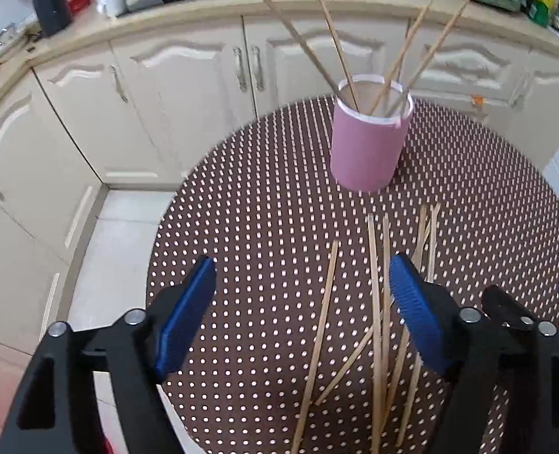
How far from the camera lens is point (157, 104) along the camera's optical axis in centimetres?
80.1

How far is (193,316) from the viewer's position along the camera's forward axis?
3.72 inches

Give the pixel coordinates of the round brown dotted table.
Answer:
[252, 221]

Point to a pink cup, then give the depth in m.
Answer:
(370, 142), 0.266 m

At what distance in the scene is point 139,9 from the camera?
58.4 centimetres

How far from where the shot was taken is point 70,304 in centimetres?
100.4

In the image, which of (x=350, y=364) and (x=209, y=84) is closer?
(x=350, y=364)

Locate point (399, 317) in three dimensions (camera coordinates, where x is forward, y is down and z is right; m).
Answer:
(0.258, 0.091, 0.113)

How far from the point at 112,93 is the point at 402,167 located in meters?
0.88

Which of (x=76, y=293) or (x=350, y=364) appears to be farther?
(x=76, y=293)

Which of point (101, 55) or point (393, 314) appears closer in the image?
point (393, 314)

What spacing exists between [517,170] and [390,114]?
0.24 metres

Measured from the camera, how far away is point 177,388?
0.784 feet

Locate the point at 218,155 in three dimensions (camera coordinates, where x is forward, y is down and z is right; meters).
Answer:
(0.382, -0.095, -0.084)

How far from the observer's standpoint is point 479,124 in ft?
1.24

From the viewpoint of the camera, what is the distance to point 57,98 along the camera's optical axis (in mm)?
761

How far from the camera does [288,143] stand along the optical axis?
0.38 meters

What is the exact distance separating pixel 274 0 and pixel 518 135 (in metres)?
0.94

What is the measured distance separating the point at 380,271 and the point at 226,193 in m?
0.20
